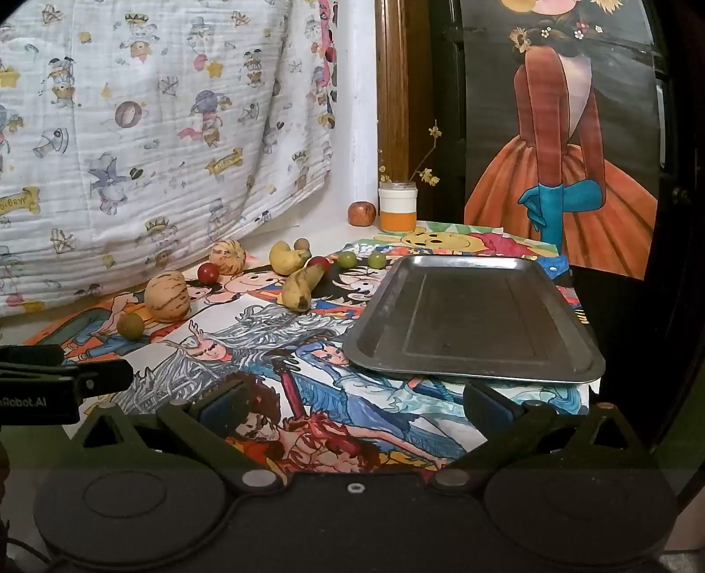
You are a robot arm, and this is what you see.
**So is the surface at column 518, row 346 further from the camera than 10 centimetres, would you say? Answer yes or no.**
Yes

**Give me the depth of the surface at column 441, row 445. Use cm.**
16.8 centimetres

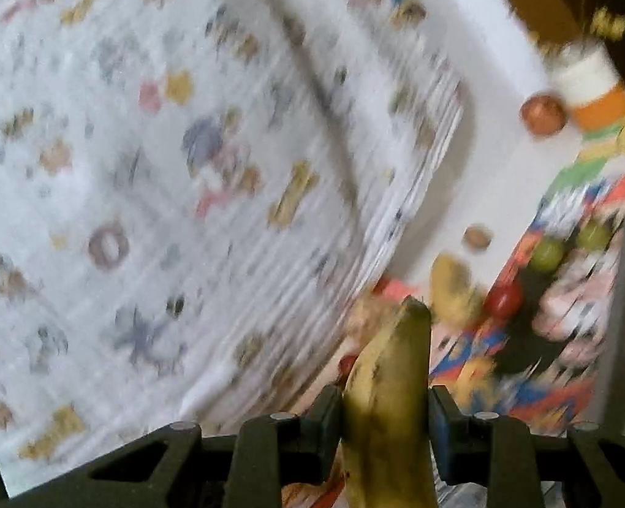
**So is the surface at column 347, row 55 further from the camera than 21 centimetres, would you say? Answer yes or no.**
Yes

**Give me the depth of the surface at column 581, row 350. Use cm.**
24.8 centimetres

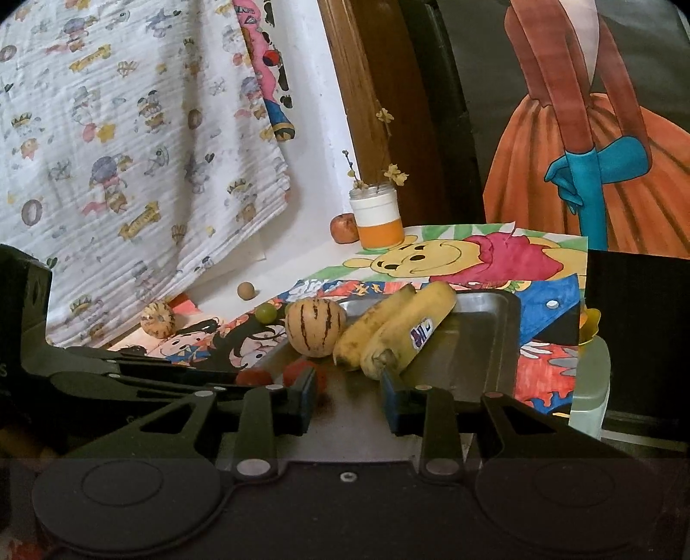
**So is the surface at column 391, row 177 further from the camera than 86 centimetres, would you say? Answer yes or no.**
No

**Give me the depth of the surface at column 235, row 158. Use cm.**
46.4 centimetres

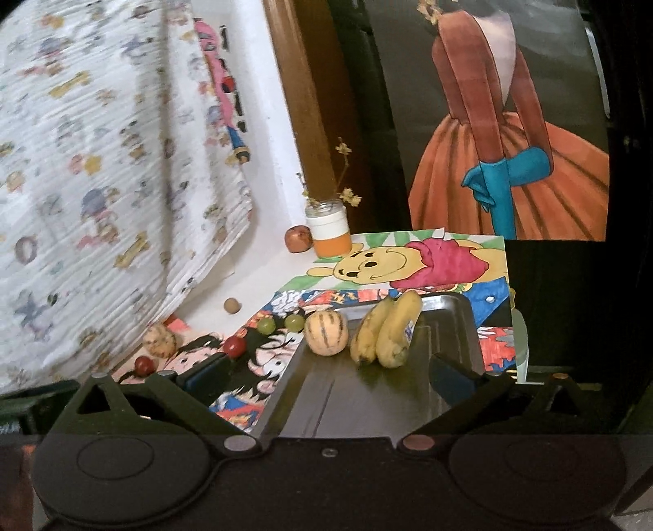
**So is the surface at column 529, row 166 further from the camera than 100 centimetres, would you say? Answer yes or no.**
No

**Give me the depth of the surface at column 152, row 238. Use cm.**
40.8 centimetres

